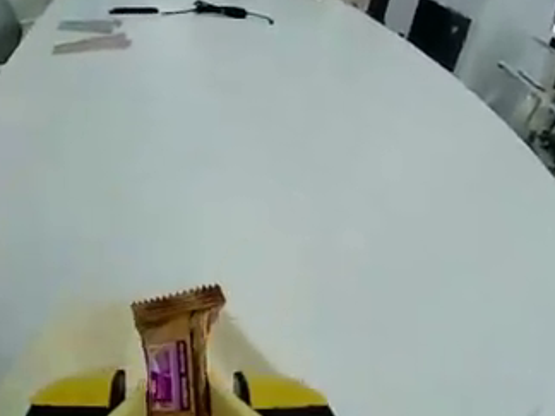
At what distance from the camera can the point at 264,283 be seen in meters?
0.30

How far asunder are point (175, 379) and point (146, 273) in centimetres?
17.2

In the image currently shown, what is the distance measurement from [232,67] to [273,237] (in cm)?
37.3

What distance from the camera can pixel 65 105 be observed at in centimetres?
40.8

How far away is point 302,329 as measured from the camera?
0.28 m

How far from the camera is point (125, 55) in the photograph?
550 mm

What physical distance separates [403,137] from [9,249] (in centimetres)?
56.1

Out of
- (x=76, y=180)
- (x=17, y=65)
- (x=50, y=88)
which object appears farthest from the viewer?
(x=17, y=65)

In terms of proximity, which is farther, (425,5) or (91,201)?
(425,5)

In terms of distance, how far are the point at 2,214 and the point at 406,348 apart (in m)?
0.39

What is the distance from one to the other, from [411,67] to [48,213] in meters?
0.94

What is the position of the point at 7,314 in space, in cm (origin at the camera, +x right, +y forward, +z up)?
(-19.8, 20.8, -8.2)

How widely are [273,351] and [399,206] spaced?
25.3 centimetres

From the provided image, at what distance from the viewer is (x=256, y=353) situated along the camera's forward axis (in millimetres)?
219

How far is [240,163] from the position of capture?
0.40 m

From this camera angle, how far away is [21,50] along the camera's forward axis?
0.51 meters

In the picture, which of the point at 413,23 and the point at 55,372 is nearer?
the point at 55,372

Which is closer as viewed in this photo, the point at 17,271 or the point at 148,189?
the point at 17,271

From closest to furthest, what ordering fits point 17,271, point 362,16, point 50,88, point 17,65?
point 17,271, point 50,88, point 17,65, point 362,16

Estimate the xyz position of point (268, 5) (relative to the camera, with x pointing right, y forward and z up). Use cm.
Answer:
(0.4, 101.9, 63.3)

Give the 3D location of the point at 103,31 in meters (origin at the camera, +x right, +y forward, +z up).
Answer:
(-0.334, 0.615, 0.370)

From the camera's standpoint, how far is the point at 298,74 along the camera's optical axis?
0.63 meters

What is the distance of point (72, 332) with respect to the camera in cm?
19.3
